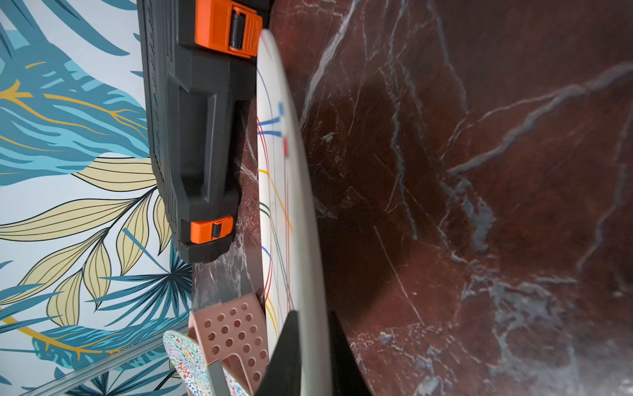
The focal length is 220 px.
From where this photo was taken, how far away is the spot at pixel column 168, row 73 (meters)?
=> 0.221 meters
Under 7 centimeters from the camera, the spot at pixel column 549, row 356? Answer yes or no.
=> No
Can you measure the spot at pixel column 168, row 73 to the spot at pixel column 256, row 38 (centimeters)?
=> 9.6 centimeters
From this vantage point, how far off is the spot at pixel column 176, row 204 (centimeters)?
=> 27.8 centimeters
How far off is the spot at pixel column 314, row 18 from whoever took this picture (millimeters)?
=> 168 millimeters
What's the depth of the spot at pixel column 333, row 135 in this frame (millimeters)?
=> 167 millimeters
